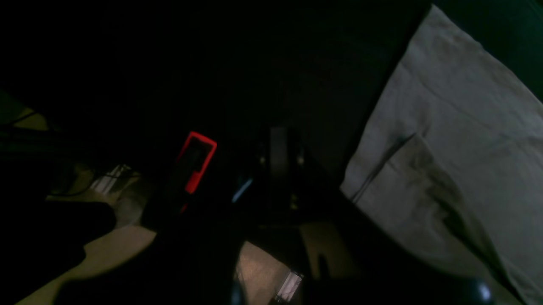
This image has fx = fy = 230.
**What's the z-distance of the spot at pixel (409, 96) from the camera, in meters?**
The camera is 0.256 m from the spot at pixel (409, 96).

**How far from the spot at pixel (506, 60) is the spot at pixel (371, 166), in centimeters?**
roughly 22.3 cm

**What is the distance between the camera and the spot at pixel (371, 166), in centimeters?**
It's 24.6 cm away.

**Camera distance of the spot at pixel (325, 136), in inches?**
Estimated at 9.5 in.

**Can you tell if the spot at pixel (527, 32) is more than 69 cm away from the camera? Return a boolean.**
false

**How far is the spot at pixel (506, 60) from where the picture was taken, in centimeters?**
About 27.6 cm from the camera.

